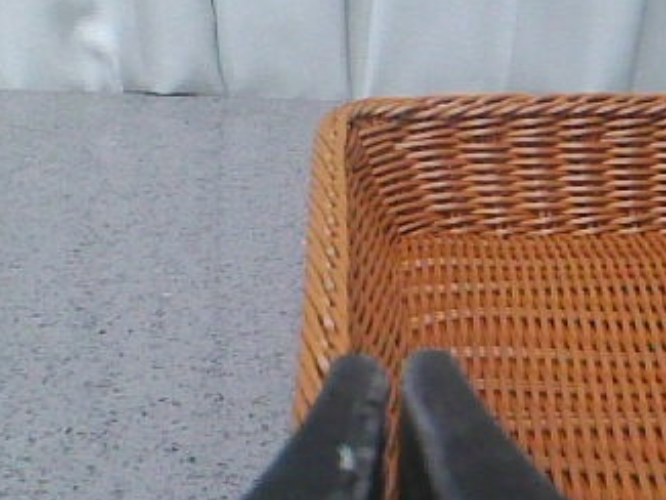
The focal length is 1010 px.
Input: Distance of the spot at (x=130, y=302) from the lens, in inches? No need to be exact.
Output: The depth is 17in.
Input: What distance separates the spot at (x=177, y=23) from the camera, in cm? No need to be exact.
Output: It's roughly 62cm from the lens.
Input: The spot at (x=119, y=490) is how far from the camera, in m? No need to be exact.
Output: Estimated at 0.33m.
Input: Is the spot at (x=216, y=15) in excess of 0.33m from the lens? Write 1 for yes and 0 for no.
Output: 1
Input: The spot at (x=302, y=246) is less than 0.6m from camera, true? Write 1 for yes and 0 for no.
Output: 1
